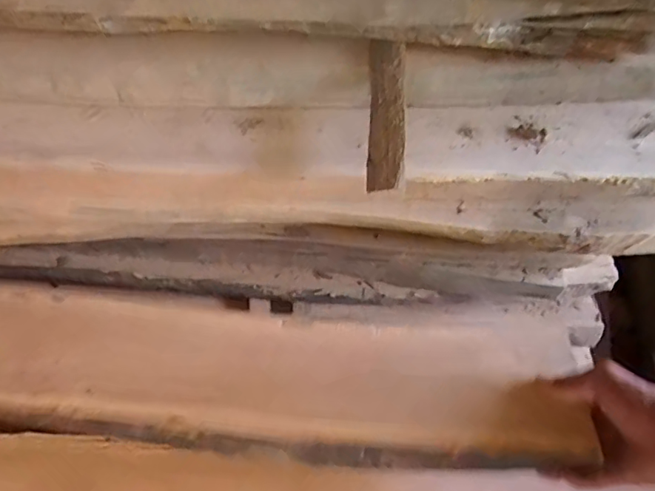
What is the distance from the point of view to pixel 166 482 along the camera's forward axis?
0.595m

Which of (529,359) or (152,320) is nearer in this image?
(529,359)

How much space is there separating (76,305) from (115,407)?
157mm

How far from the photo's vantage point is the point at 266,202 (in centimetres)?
66.9

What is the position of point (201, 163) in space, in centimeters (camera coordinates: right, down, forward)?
(-15.4, -10.0, 64.6)

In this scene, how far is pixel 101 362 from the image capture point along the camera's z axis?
0.583 meters

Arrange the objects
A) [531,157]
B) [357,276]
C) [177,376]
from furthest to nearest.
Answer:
1. [357,276]
2. [531,157]
3. [177,376]

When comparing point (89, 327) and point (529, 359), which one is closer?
point (529, 359)

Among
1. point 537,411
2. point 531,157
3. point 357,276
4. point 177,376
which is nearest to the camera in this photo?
point 537,411

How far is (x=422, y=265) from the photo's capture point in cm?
78.3

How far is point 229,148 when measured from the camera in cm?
65.8

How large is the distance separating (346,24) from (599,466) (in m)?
0.539

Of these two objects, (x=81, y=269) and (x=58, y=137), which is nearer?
(x=58, y=137)

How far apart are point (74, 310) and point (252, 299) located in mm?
293

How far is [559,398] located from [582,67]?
1.347 feet

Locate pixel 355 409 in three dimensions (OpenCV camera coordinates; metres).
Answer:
(0.028, 0.161, 0.522)

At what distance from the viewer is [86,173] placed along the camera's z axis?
25.12 inches

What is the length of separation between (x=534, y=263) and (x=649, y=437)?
1.074 ft

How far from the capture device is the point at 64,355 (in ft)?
1.926

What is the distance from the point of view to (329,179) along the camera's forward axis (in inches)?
25.97

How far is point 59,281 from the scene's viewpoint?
0.862m

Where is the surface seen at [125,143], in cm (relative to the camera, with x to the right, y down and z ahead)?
(-25.3, -12.7, 65.8)

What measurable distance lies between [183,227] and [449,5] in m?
0.433
